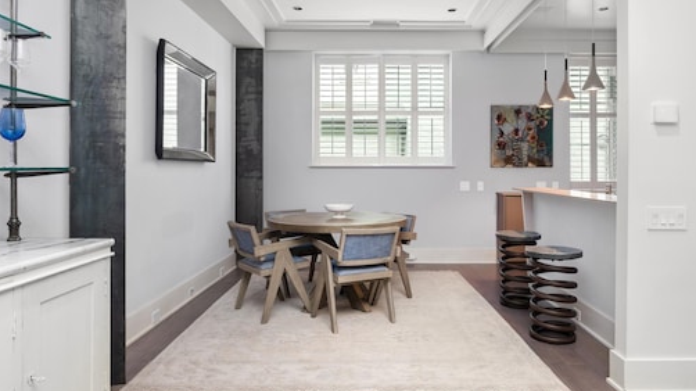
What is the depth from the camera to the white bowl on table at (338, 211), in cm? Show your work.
Edge pixels: (324, 207), (353, 207)
Actual size across the view ≈ 27.2 cm
Size in the image = 353 − 324 = 29 px
Focal length ≈ 480 px
Distance = focal length × actual size / size in the image = 480 × 27.2 / 29 = 450.2 cm
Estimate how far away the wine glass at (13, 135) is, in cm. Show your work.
Edge pixels: (12, 107), (12, 165)
Actual size across the view ≈ 23.7 cm
Size in the image = 165 − 107 = 58 px
Distance = focal length × actual size / size in the image = 480 × 23.7 / 58 = 196.1 cm
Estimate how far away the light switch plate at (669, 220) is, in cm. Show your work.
Edge pixels: (646, 218), (687, 218)
Actual size across the view ≈ 22.0 cm
Size in the image = 687 − 646 = 41 px
Distance = focal length × actual size / size in the image = 480 × 22.0 / 41 = 257.6 cm
